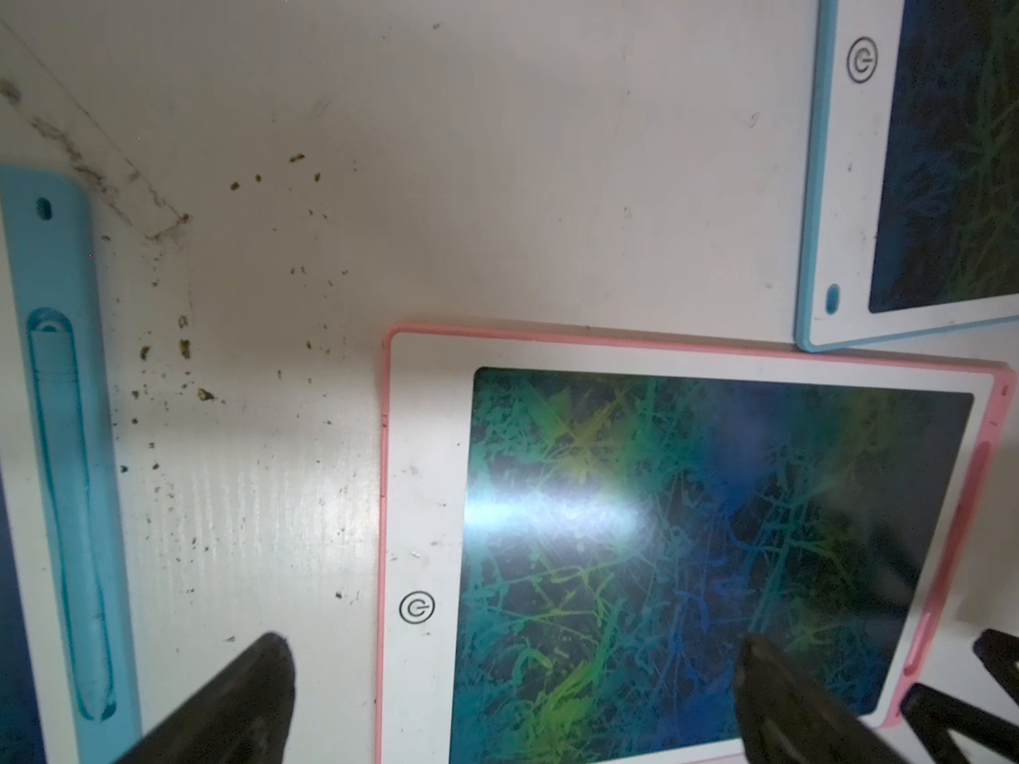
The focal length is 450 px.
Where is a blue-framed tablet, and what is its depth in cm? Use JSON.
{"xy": [1, 647], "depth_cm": 13.8}
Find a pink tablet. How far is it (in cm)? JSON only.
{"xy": [639, 500], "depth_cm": 18.2}
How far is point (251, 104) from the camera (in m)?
0.12
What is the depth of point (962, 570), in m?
0.24
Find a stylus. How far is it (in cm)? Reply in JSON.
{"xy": [46, 324], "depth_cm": 12.1}
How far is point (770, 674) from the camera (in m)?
0.08
